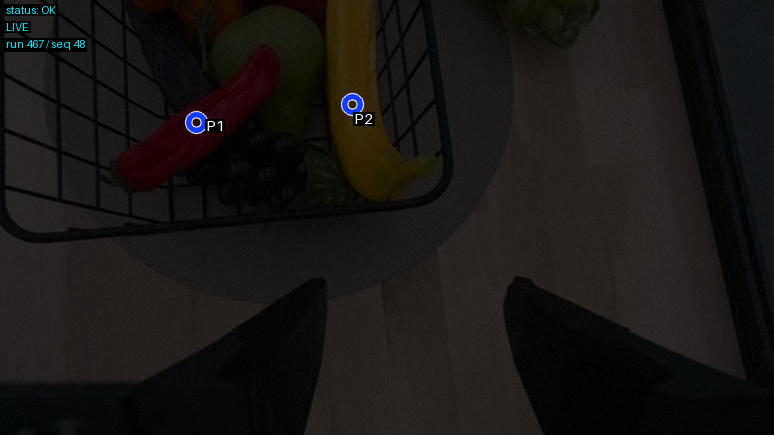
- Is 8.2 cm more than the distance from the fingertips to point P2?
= no
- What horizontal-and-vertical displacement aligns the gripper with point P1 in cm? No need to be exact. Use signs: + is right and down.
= [-12, -3]
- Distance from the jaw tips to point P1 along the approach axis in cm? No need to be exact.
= 17
